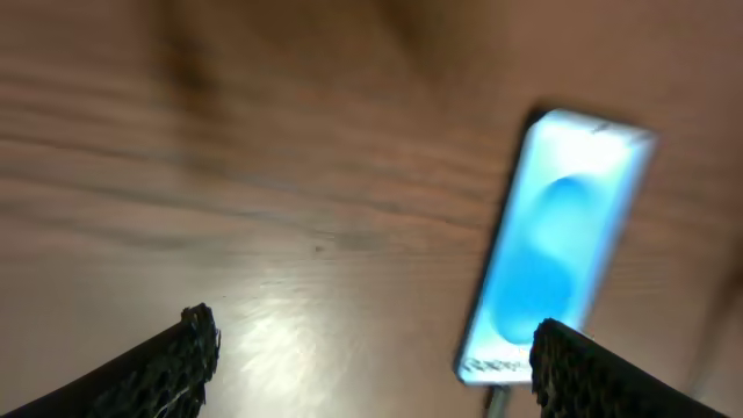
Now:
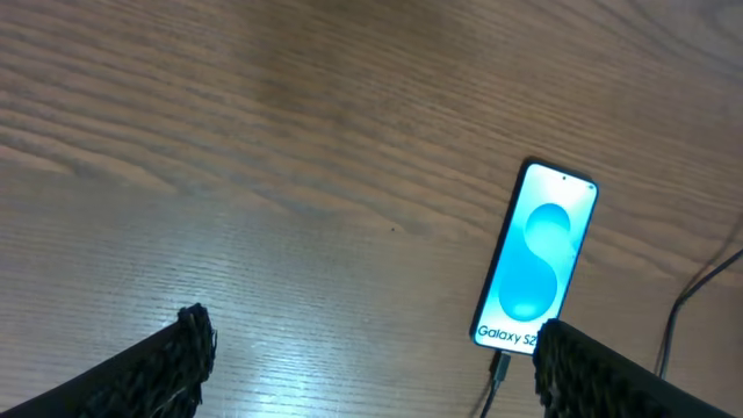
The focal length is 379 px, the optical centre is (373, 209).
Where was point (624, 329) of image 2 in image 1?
[657, 322]
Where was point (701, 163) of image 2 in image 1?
out of view
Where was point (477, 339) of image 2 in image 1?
[463, 376]
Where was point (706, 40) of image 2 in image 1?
out of view
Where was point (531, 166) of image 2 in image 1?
[543, 118]
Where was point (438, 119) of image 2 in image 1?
[377, 53]
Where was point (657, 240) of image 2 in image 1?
[713, 204]
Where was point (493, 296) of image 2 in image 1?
[484, 317]
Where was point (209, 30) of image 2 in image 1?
out of view
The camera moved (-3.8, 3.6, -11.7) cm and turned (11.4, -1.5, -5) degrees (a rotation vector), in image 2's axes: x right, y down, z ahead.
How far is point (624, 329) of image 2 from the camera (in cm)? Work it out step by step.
Same point in image 1: (657, 322)
Lens distortion: small
Corrected for the turn = (657, 322) rotated by (-11.4, 1.5, 5) degrees = (685, 443)
Disparity in y = 443 - 329 = 114 px
Pixels from centre = 443 - 209 = 234 px
Depth = (focal length * move down - pixels from centre * move ahead) / disparity = (379 * 3.6 - 234 * (-11.7)) / 114 = (1364.4 - (-2737.8)) / 114 = 4102.2 / 114 = 36.0 cm
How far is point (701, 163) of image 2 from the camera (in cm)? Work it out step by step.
Same point in image 1: out of view, so can't triangulate
Depth by eye ~ 35.8 cm
